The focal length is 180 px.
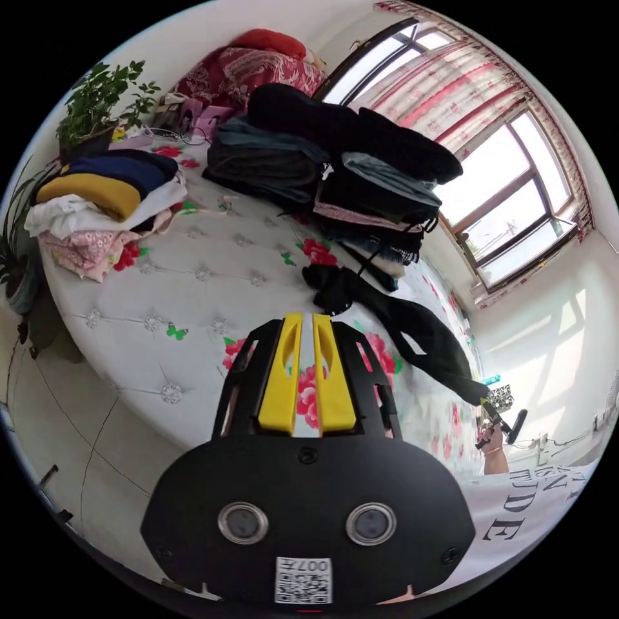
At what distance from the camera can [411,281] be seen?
97.7cm

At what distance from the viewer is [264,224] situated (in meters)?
0.48

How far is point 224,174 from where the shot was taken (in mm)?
428

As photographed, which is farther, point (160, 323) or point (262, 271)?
point (262, 271)

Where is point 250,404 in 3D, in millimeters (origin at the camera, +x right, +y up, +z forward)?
(-24, -36, 64)

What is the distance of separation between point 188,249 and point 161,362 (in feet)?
0.78

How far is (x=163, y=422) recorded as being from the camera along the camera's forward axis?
6.96 inches

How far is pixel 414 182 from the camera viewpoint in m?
0.36

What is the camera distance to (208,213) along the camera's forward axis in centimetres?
38.7

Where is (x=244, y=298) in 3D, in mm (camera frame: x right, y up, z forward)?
(-134, 32, 350)

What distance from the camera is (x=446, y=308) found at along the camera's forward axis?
50.76 inches

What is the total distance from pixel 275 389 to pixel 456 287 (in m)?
2.41

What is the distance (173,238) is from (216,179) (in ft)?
0.97

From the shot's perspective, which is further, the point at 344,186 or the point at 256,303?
the point at 344,186

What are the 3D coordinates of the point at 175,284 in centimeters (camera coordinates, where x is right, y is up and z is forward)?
(-24.9, 5.4, 27.8)

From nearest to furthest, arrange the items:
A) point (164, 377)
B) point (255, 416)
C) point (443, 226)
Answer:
1. point (255, 416)
2. point (164, 377)
3. point (443, 226)

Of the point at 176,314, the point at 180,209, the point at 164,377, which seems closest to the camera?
the point at 164,377

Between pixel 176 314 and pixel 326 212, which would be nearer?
pixel 176 314

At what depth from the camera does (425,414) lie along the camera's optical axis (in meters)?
0.51

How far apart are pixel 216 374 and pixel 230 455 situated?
9.97 inches

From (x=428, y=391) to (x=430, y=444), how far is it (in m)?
0.21

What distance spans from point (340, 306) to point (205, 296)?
32.0 centimetres

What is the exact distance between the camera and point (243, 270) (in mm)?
377
